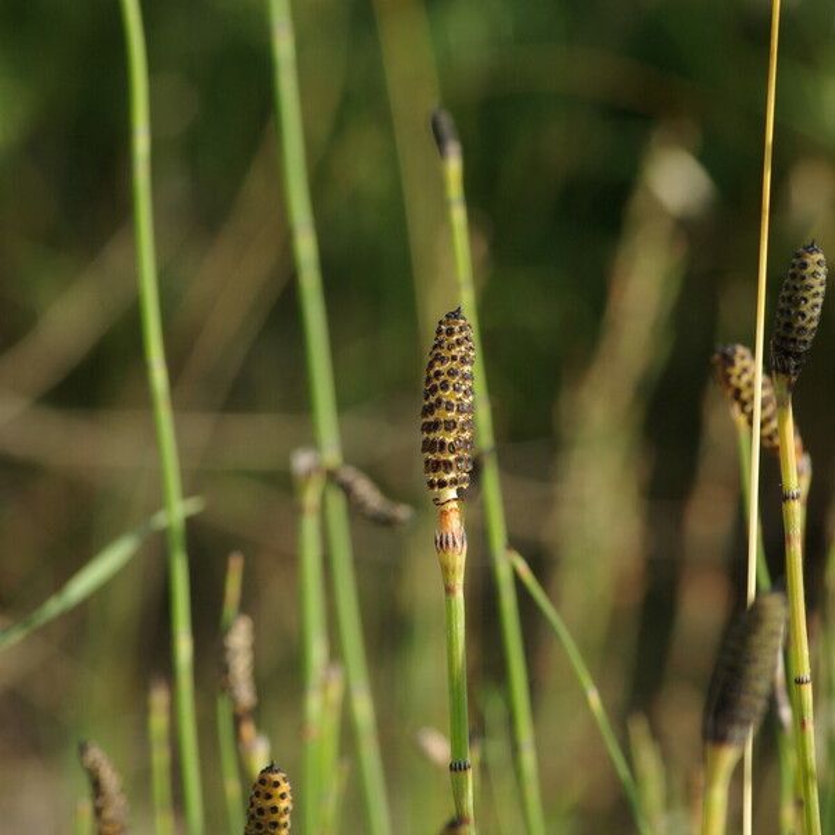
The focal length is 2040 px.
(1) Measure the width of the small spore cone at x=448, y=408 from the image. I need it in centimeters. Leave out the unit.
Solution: 0.5
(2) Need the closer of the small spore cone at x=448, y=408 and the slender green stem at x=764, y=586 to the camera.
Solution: small spore cone
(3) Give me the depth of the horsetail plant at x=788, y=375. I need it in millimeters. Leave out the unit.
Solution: 236
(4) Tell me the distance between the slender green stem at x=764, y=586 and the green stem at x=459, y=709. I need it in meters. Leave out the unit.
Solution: 0.076
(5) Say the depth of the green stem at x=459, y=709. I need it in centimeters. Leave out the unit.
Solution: 22.4
